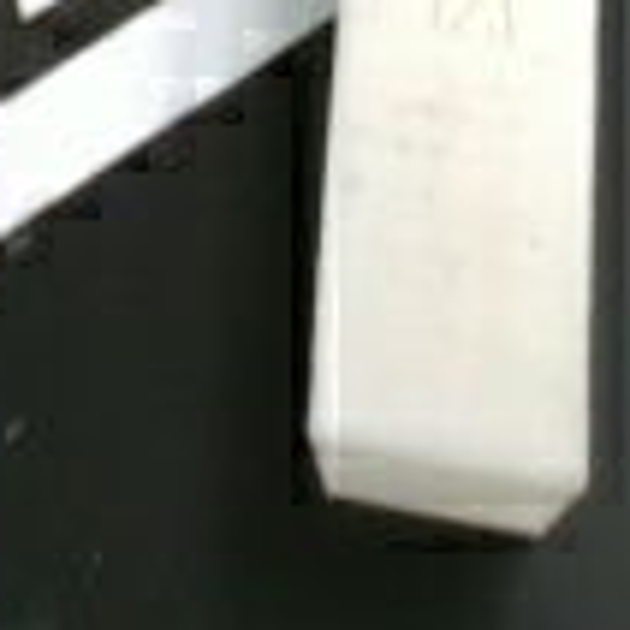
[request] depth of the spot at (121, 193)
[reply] The spot at (121, 193) sits about 14 cm away.
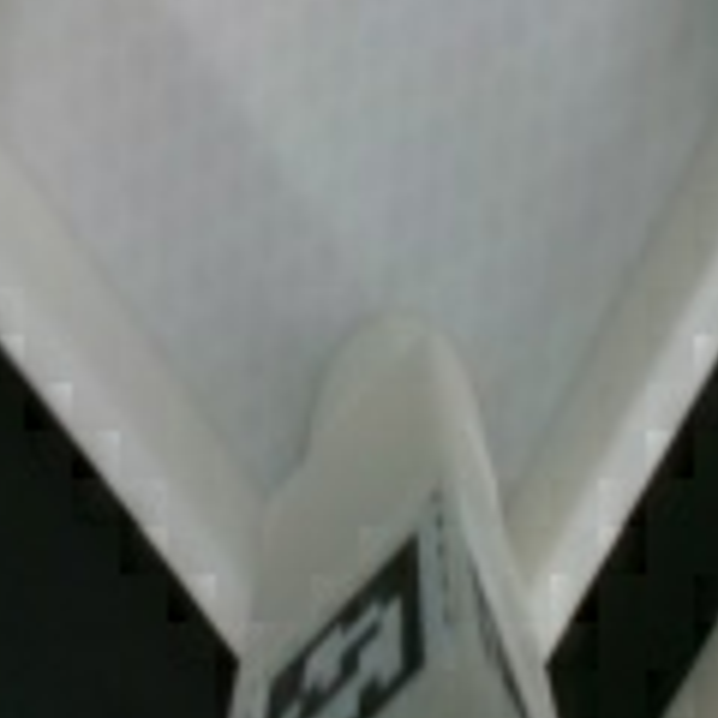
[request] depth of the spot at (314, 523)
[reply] The spot at (314, 523) sits about 13 cm away.
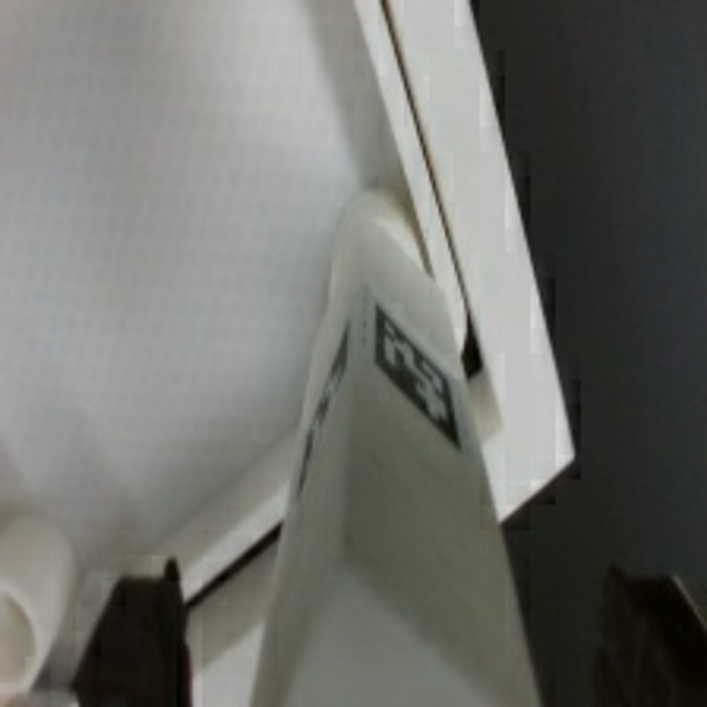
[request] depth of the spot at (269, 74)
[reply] The spot at (269, 74) sits about 18 cm away.
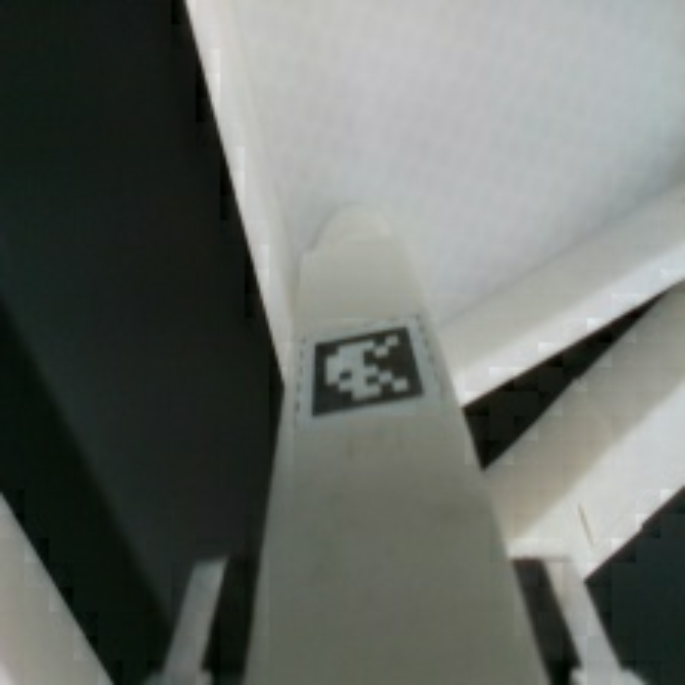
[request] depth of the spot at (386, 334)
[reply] The spot at (386, 334) sits about 9 cm away.
